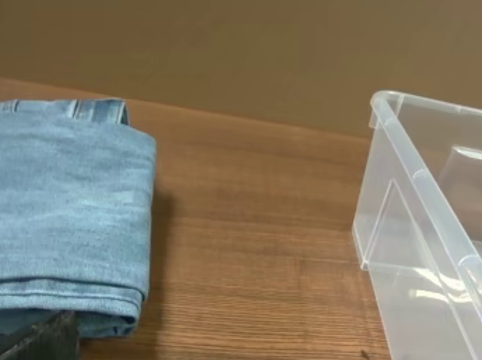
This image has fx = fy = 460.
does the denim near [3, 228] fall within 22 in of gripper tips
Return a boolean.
true
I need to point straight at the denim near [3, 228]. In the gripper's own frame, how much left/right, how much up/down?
left by 7.3 in and down by 3.2 in
